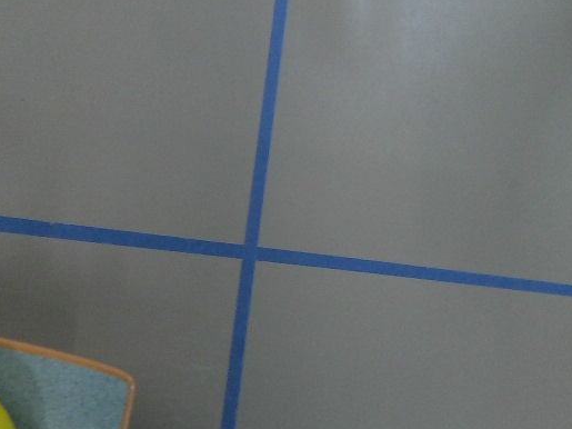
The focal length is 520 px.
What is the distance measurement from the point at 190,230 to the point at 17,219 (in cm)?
11.0

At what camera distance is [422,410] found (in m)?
0.400

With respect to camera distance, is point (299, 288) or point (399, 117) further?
point (399, 117)

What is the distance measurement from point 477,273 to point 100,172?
304 millimetres

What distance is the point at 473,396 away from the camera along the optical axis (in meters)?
0.413

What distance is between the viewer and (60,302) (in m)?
0.339

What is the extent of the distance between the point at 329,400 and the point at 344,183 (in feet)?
0.535

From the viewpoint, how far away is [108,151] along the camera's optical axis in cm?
35.6

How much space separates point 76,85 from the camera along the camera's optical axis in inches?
13.97

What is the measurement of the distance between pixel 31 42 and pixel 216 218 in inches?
6.73

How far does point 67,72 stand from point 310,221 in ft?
0.655

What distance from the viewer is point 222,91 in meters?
0.382

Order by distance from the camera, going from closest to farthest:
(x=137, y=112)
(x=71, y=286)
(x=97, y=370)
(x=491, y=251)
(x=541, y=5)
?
(x=97, y=370) → (x=71, y=286) → (x=137, y=112) → (x=491, y=251) → (x=541, y=5)

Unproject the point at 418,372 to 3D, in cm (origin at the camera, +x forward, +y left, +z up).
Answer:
(40.2, -10.3, -12.4)

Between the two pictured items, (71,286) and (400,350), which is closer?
(71,286)

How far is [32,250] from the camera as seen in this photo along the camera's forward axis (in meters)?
0.337

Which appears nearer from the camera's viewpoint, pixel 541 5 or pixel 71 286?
pixel 71 286

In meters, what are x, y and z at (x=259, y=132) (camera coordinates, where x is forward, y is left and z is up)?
(0.387, 0.020, 0.061)

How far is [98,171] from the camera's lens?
0.353m

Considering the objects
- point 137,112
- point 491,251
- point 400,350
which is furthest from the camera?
point 491,251

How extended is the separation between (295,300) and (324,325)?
0.096 feet

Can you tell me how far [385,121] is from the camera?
41.7cm

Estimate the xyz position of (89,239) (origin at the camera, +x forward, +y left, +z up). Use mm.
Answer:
(347, 131, -17)
